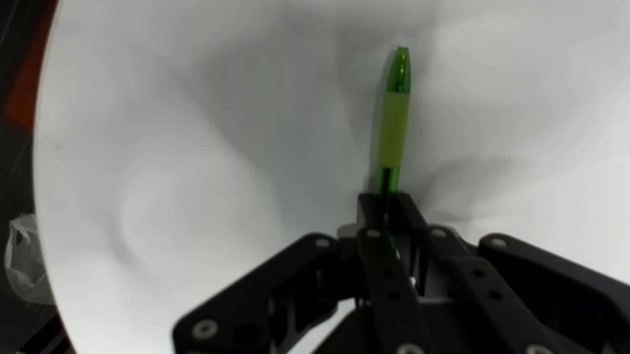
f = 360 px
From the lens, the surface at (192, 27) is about 14.6 cm away.
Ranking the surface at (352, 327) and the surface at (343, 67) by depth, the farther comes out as the surface at (343, 67).
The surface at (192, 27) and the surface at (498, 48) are 12.2 cm apart.
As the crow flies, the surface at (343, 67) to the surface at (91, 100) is 11.2 cm.
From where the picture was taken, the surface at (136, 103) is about 15.9 cm away.
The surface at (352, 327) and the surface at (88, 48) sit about 15.3 cm from each other.
